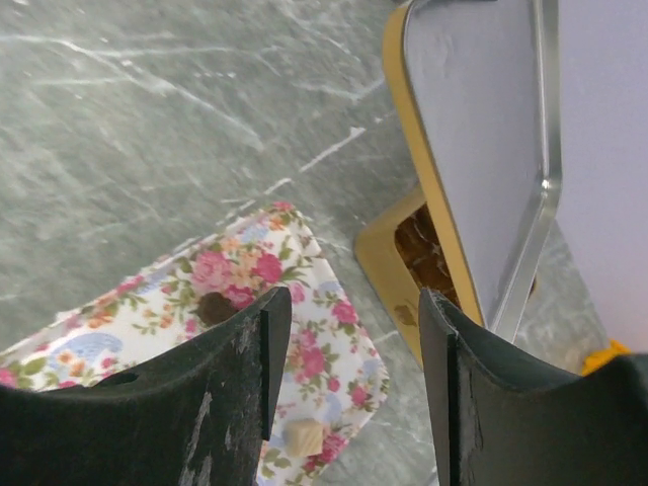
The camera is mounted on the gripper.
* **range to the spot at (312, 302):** 40.1 cm
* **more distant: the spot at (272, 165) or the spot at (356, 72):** The spot at (356, 72)
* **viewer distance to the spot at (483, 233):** 23.2 cm
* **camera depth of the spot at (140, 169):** 34.1 cm
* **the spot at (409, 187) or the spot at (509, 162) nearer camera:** The spot at (509, 162)
